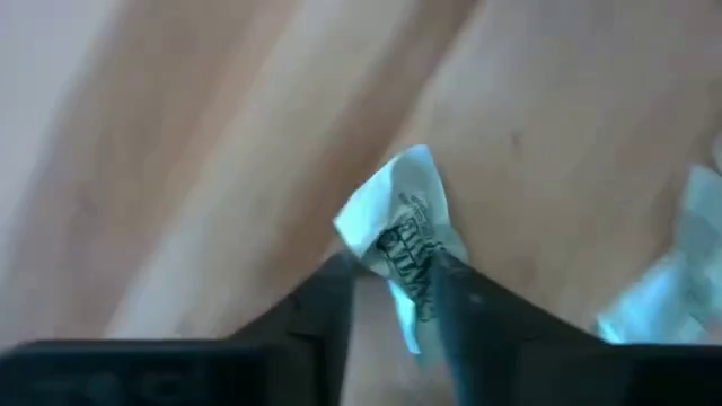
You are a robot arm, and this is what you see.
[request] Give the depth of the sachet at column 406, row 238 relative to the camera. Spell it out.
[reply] Ten centimetres
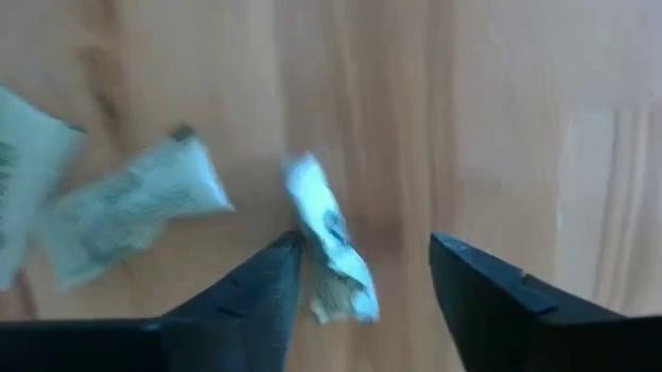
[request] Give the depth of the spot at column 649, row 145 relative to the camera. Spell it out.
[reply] Eleven centimetres
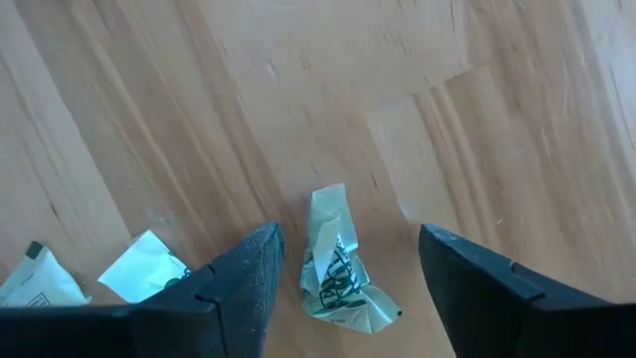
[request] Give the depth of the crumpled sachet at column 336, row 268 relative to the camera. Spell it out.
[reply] Nine centimetres
